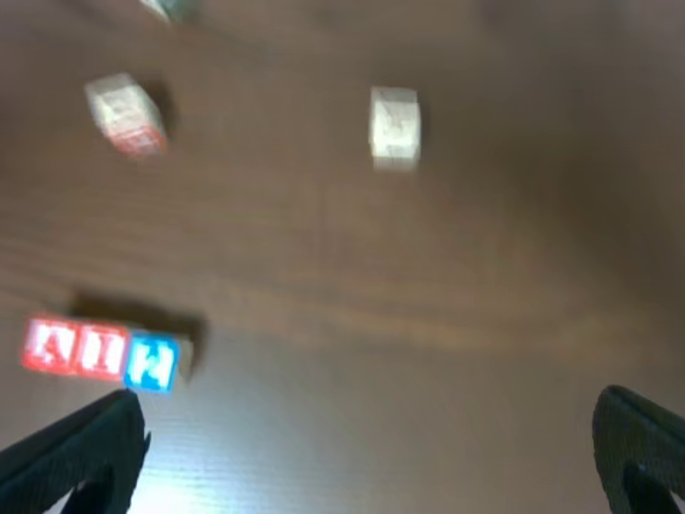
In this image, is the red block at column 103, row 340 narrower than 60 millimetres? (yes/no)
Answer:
yes
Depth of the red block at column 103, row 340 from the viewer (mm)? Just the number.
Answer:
283
